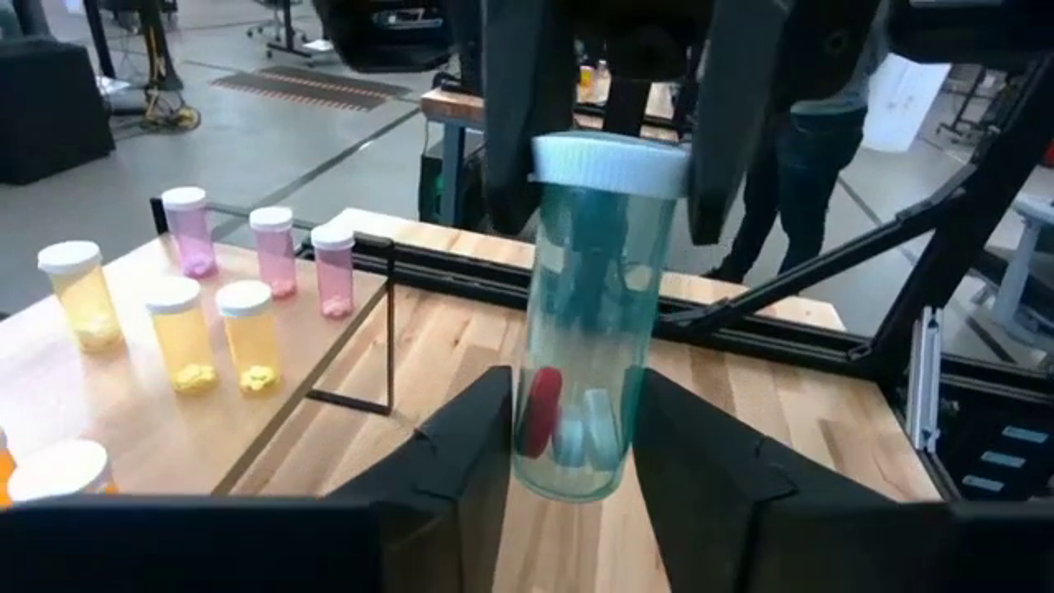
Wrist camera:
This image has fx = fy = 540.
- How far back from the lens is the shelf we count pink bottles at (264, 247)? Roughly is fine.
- roughly 36 cm
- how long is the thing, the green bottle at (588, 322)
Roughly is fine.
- roughly 7 cm
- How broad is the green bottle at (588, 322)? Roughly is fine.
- roughly 2 cm
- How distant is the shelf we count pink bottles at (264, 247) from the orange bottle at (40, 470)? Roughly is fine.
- roughly 20 cm
